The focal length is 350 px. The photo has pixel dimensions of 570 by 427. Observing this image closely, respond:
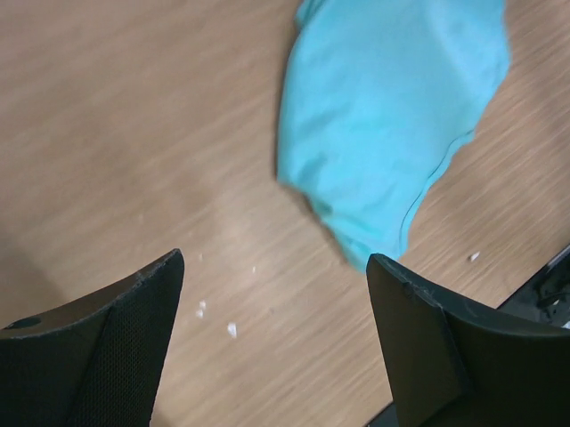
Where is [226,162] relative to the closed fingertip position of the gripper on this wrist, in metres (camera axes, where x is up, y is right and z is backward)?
(0.074, -0.059, -0.218)

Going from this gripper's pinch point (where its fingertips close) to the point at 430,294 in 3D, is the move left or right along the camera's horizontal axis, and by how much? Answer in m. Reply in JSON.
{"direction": "right", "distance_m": 0.044}

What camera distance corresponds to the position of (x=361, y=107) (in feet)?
1.242

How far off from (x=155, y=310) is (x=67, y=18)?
0.324 metres

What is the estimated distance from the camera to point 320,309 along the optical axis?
1.375ft

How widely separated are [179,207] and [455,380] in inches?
12.55

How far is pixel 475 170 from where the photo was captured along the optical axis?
47.4cm

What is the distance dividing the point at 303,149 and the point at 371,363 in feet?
0.951

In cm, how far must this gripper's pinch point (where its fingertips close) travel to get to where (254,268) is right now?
24.4

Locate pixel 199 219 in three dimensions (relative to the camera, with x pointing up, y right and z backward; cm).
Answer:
(-0.4, -8.9, -36.4)

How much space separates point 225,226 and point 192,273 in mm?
60

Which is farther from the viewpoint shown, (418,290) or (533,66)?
(533,66)

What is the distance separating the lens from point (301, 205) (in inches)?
15.70

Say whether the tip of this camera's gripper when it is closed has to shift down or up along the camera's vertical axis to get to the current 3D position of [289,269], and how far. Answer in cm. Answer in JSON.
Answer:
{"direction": "down", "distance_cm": 4.4}

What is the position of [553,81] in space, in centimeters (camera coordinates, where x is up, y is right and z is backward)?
(19.6, 39.1, -50.5)

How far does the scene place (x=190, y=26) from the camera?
344 millimetres

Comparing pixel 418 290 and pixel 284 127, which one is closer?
pixel 418 290

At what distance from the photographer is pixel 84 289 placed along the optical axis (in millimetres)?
335

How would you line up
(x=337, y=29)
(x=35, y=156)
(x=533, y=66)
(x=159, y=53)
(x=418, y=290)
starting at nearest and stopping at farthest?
(x=418, y=290)
(x=35, y=156)
(x=159, y=53)
(x=337, y=29)
(x=533, y=66)

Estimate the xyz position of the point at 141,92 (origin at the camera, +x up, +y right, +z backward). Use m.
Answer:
(0.118, -0.140, -0.335)

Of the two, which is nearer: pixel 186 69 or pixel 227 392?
pixel 186 69

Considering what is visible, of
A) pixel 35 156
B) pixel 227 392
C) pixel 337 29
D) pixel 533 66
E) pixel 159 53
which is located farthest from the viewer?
pixel 533 66

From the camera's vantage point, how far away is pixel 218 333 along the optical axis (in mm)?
382

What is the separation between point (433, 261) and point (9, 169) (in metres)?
0.482

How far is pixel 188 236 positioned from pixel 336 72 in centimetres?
23.1

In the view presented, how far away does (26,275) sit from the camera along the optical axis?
319 mm

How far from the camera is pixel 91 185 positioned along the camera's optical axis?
0.329 metres
